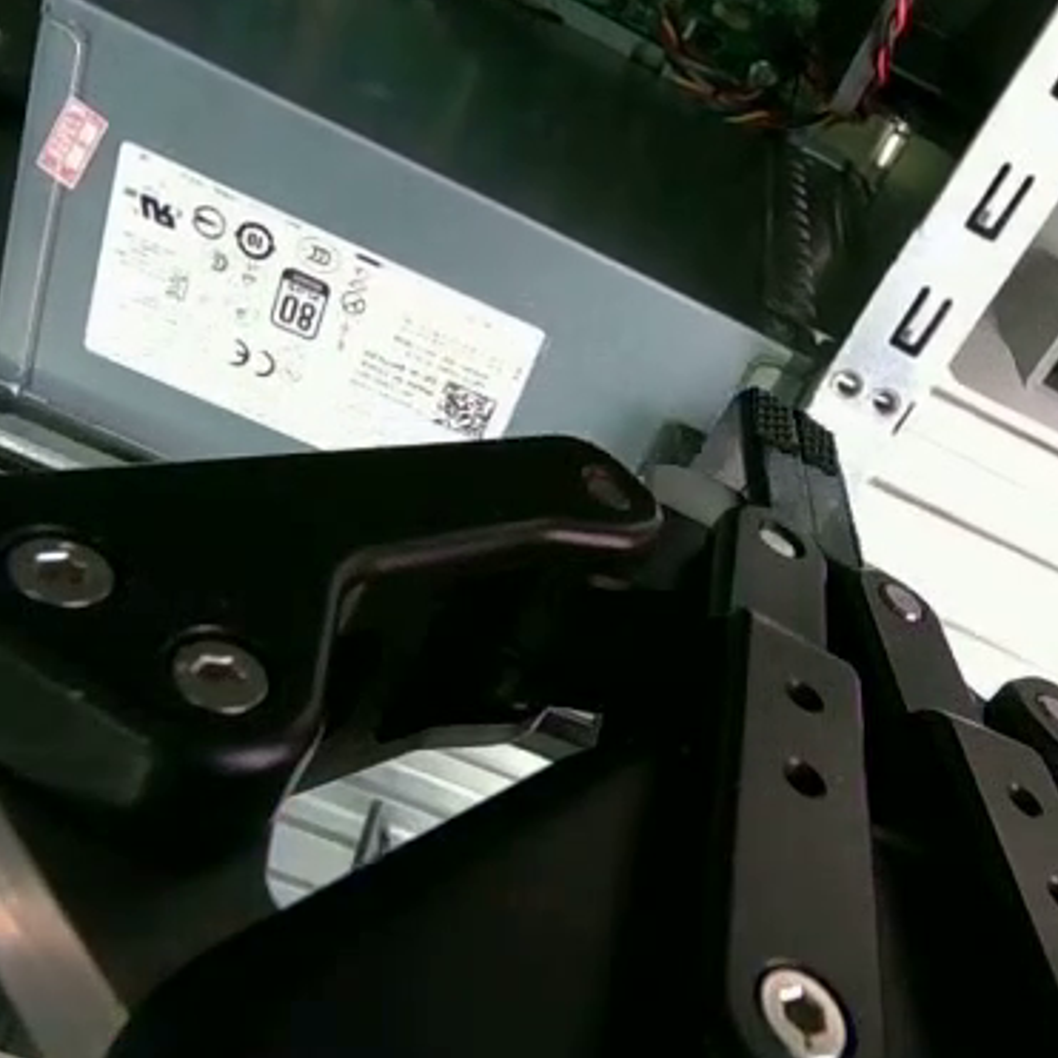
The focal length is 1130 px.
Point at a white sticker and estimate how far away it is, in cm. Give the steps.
Position in the image: (229, 300)
Opposite edges: (103, 243), (506, 426)
Size in the image = sqrt((506 - 103)^2 + (426 - 243)^2) = 443 px
Real size: about 7.7 cm
Distance = focal length * real size / size in the image = 1130 * 7.7 / 443 = 19.6 cm
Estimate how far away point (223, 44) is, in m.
0.190
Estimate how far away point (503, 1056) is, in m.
0.063
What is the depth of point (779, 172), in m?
0.292
